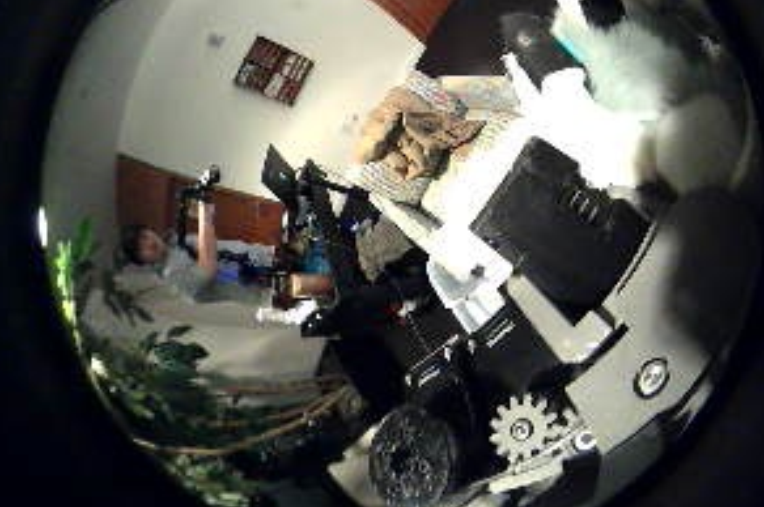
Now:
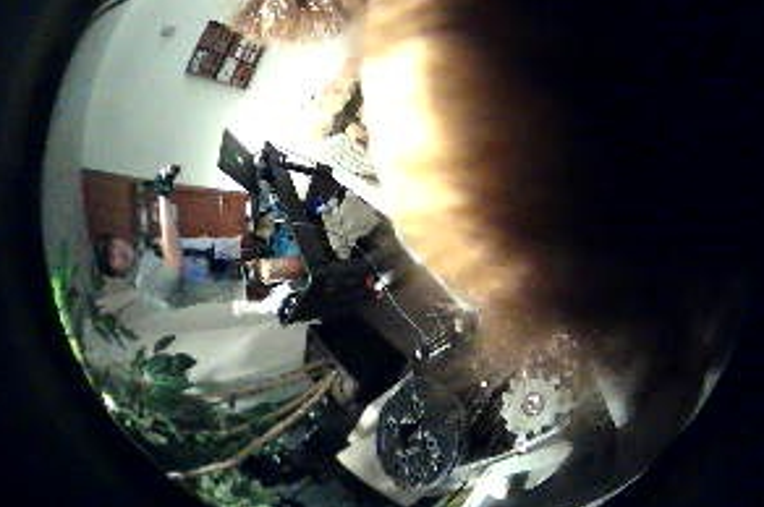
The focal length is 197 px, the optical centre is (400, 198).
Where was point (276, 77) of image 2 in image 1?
[320, 97]
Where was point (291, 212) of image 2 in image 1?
[326, 231]
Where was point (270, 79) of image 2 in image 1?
[315, 99]
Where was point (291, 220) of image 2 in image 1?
[325, 238]
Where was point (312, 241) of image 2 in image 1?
[343, 263]
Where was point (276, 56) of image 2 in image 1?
[322, 77]
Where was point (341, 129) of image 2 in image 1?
[381, 157]
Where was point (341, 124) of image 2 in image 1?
[381, 152]
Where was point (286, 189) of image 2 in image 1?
[323, 208]
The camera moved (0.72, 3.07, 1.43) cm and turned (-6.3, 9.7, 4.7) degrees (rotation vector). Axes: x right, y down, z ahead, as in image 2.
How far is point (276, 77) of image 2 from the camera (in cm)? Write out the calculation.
Match in image 1: (320, 97)
Lens distortion: too large to triangulate
Estimated depth ~ 158.6 cm
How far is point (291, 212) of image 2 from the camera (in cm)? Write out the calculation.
Match in image 1: (326, 231)
Lens distortion: too large to triangulate
Estimated depth ~ 77.5 cm
